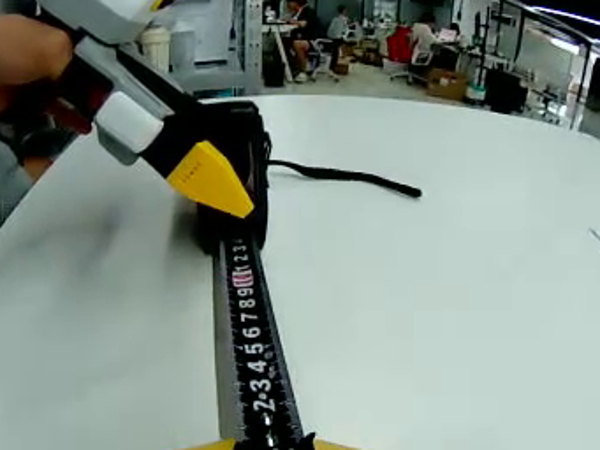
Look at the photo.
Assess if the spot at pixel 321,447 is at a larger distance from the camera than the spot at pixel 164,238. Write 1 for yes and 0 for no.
0

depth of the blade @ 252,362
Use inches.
5.6

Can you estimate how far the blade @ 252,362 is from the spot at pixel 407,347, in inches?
3.3

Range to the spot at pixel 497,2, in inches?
184.8

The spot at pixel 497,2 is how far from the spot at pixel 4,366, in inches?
269.5

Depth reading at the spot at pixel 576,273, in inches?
9.6

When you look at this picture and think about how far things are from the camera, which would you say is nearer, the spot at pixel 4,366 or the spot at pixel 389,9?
spot at pixel 4,366

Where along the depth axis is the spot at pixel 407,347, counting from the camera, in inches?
7.1

